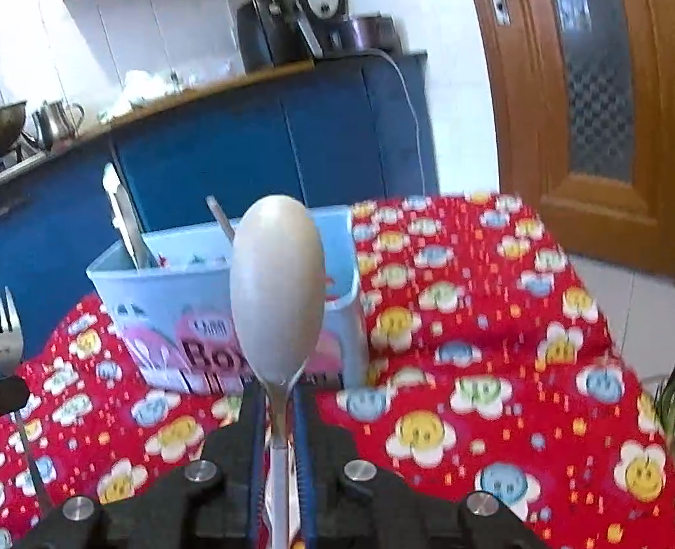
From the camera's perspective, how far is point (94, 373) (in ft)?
1.12

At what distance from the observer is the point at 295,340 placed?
11.0cm

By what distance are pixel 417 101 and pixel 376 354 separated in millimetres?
1395

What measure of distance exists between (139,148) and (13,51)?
69.3cm

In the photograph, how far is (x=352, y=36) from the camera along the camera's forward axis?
129.8cm

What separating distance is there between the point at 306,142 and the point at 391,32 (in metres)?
0.68

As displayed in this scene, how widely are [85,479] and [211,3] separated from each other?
1.59 m

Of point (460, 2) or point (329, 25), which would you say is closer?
point (460, 2)

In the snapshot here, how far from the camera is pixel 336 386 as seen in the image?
0.879 ft

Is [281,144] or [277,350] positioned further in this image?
[281,144]

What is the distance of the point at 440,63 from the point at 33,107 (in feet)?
4.76

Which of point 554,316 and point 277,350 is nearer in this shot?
point 277,350

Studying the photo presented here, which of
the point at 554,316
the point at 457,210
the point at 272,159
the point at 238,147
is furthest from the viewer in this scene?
the point at 272,159

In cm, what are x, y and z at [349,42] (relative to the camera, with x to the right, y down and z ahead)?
(7.3, -86.5, 131.9)

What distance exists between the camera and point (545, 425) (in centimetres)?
20.3

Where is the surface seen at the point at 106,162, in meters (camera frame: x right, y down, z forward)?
(-0.459, -0.236, 0.692)

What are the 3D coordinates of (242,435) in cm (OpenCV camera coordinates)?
(-2.2, 3.8, 8.8)

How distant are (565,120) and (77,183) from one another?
4.809ft

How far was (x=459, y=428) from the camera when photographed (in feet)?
0.71

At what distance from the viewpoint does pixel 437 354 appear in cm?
30.2

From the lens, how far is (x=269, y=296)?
10.5cm

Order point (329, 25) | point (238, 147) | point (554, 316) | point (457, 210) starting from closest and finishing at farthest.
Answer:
1. point (554, 316)
2. point (457, 210)
3. point (238, 147)
4. point (329, 25)

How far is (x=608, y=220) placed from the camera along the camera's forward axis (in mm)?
1211
